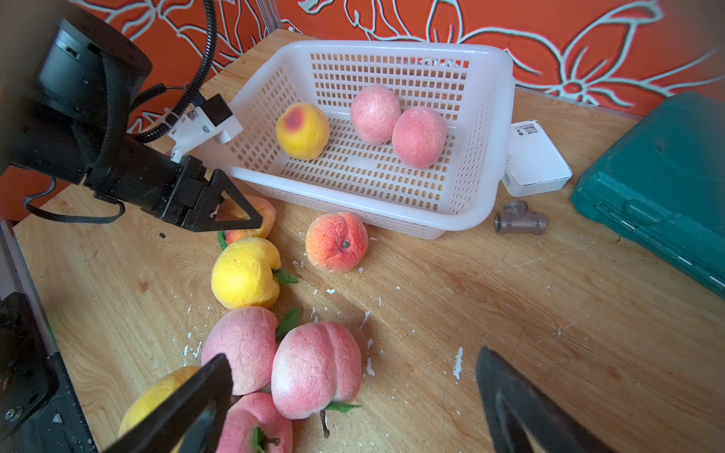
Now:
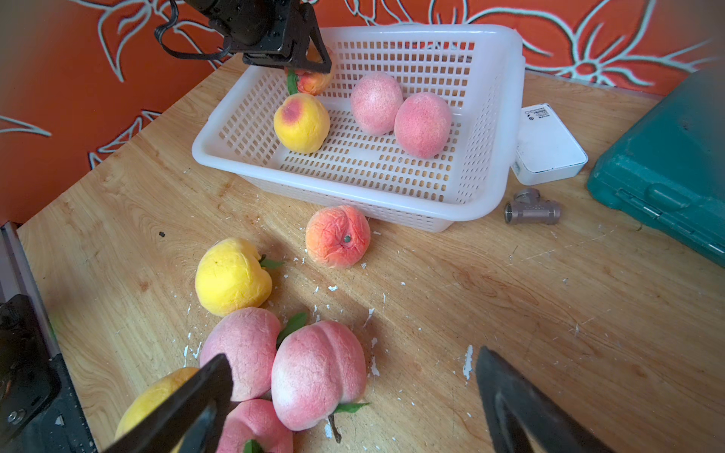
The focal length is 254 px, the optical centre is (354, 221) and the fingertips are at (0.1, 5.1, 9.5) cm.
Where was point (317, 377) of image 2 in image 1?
[315, 372]
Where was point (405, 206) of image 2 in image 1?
[402, 215]
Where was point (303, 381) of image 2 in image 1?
[301, 373]
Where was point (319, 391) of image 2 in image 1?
[314, 385]
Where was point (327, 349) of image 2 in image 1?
[328, 347]
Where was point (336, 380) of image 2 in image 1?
[331, 378]
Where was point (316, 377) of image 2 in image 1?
[314, 372]
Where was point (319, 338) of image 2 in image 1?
[321, 335]
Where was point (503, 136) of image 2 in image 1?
[494, 151]
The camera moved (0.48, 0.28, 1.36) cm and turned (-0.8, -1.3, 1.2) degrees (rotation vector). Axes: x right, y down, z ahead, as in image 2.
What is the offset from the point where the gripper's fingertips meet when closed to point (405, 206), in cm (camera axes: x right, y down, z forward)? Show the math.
Same point in image 1: (402, 215)
Lens distortion: small
With the camera's turn undone = (402, 215) rotated by (0.8, 1.3, -1.2) degrees = (408, 210)
Shift in y = 210 − 206 = 4 px, too small to triangulate
Estimated depth ≈ 20.9 cm
Right of the camera = (x − centre x) × depth / focal length = (405 − 354) × 20.9 / 254 = 4.2 cm
Down from the camera = (y − centre y) × depth / focal length = (206 − 221) × 20.9 / 254 = -1.2 cm
Offset = (right, down, depth) − fingertips = (4.2, -1.2, 20.9) − (0.1, 5.1, 9.5) = (4.1, -6.3, 11.4) cm
Would closing now pinch that exact spot? no
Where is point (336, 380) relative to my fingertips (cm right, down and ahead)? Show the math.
Same point in image 1: (331, 378)
Lens distortion: small
With the camera's turn undone = (331, 378) rotated by (0.8, 1.3, -1.2) degrees = (340, 373)
Shift in y = 373 − 380 = -7 px, too small to triangulate
Estimated depth ≈ 19.6 cm
Right of the camera ≈ -1.4 cm
Down from the camera ≈ 11.5 cm
Offset = (right, down, depth) − fingertips = (-1.4, 11.5, 19.6) − (0.1, 5.1, 9.5) = (-1.5, 6.4, 10.1) cm
Would closing now pinch that exact spot? no
